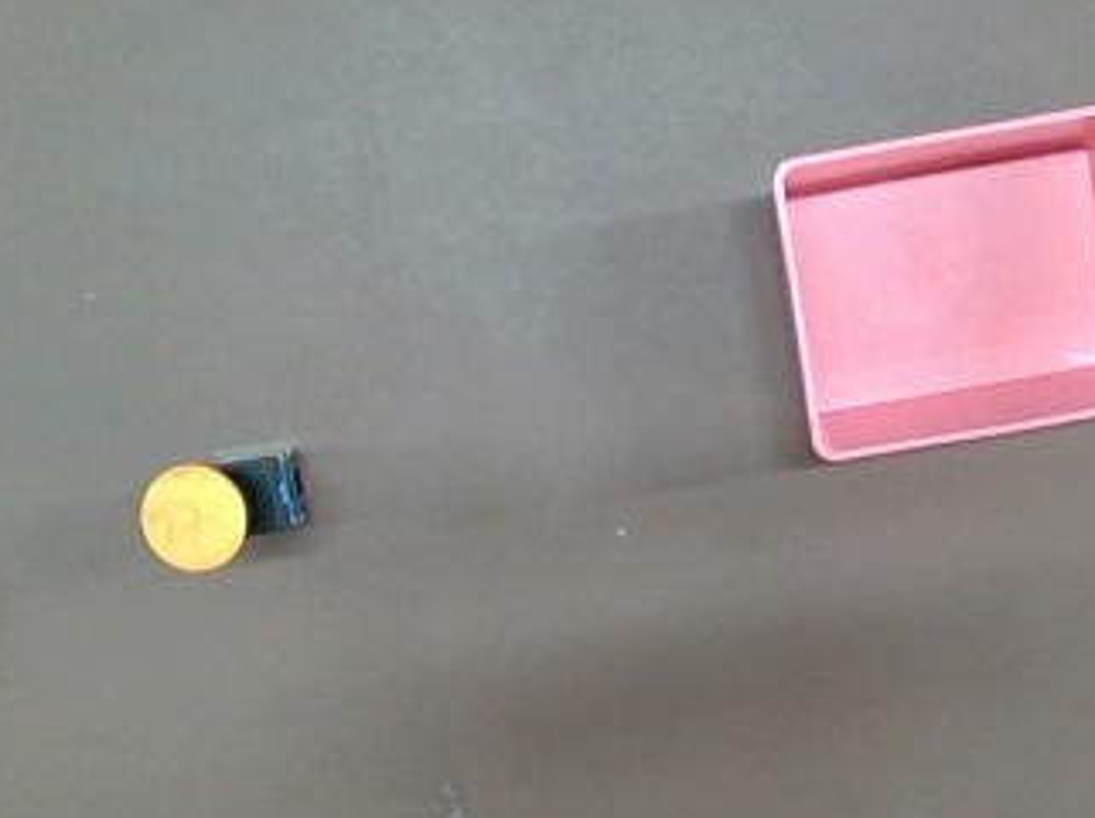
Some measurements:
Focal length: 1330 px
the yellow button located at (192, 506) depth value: 46.7 cm.
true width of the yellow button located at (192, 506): 3.8 cm.
